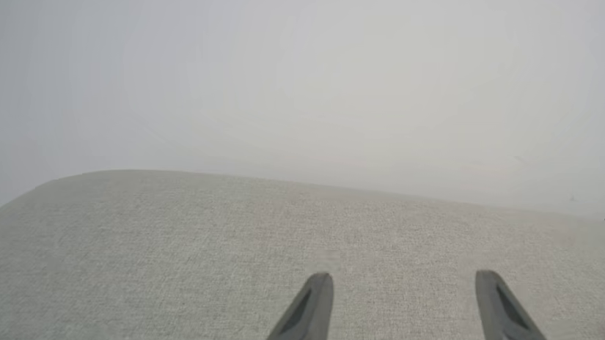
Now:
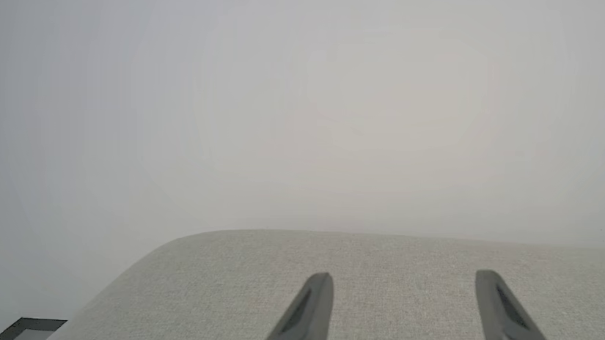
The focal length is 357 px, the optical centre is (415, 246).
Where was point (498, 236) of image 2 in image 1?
[441, 196]
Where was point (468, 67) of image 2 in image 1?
[419, 3]
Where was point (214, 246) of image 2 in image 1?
[106, 186]
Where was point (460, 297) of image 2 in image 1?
[392, 253]
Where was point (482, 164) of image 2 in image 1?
[428, 116]
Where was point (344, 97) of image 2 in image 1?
[275, 23]
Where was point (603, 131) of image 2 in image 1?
[553, 92]
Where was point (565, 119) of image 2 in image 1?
[516, 74]
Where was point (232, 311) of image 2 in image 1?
[116, 260]
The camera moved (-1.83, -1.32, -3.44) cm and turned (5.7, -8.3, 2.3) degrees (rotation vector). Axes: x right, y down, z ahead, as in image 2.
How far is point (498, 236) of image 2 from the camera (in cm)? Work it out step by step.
Match in image 1: (441, 196)
Lens distortion: small
Without the rotation = (441, 196) rotated by (-5.7, 8.3, -2.3) degrees = (492, 229)
Disparity in y = 229 − 236 = -7 px, too small to triangulate
Depth by eye ≈ 71.5 cm
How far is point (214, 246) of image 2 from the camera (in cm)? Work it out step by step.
Match in image 1: (106, 186)
Lens distortion: too large to triangulate
Depth by eye ≈ 44.1 cm
